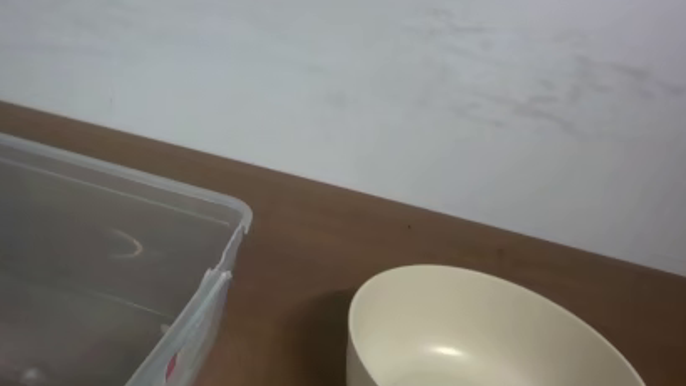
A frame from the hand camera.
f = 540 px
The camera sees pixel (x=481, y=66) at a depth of 57.0 centimeters.
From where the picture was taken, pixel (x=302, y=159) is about 63.2 centimeters away.
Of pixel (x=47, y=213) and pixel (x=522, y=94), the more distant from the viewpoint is pixel (x=522, y=94).
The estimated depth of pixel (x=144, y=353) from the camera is 32.7 centimeters.
